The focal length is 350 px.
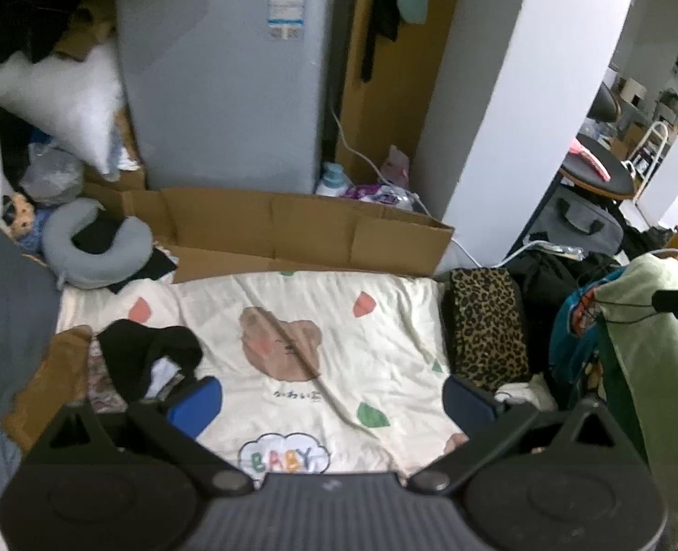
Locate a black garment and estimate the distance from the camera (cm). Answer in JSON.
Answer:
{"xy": [145, 352], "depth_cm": 60.7}

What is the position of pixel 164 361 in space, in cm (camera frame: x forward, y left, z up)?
(60.6, 35.2, -16.9)

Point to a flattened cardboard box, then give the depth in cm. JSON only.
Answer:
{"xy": [288, 232], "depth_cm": 86.4}

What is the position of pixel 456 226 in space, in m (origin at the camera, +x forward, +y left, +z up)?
(0.799, -0.289, 0.123)

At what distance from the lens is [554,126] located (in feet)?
1.845

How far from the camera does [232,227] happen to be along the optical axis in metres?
0.868

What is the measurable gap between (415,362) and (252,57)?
75.6cm

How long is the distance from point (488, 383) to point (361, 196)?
0.549 metres

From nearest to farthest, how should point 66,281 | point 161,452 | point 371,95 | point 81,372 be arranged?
point 161,452 → point 81,372 → point 66,281 → point 371,95

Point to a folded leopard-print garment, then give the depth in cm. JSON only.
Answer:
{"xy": [487, 324], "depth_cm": 77.0}

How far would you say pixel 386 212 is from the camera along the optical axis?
80.4 centimetres

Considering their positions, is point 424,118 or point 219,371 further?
point 424,118

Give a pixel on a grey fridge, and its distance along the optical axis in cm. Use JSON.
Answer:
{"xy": [224, 89], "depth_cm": 61.6}

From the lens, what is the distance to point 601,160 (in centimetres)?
82.5

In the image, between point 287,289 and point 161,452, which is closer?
point 161,452

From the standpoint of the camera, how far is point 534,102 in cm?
52.9

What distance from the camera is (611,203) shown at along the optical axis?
86.7 centimetres

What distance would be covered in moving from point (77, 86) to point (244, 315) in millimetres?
688

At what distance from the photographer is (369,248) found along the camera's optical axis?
86.2cm

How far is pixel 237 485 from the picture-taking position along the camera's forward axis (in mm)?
54

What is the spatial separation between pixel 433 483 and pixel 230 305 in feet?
2.646

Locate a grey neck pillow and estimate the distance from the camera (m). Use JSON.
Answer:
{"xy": [102, 267], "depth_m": 0.677}
